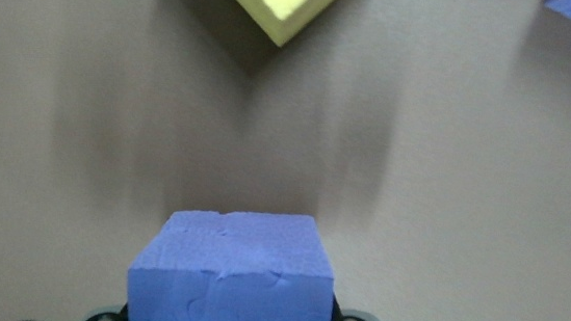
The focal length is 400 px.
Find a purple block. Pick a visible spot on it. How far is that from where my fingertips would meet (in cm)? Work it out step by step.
Where the fingertips would meet: at (239, 301), depth: about 16.4 cm
Purple block: at (230, 290), depth: about 11.2 cm
Ahead = object depth - fingertip depth = 11.2 - 16.4 = -5.2 cm
Right of the fingertips: about 0.1 cm
Down from the fingertips: about -2.3 cm
Total distance = sqrt(ahead^2 + right^2 + down^2) = sqrt((-5.2)^2 + 0.1^2 + (-2.3)^2) = 5.7 cm
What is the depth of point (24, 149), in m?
0.18
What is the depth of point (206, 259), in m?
0.12
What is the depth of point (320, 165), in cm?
17.5
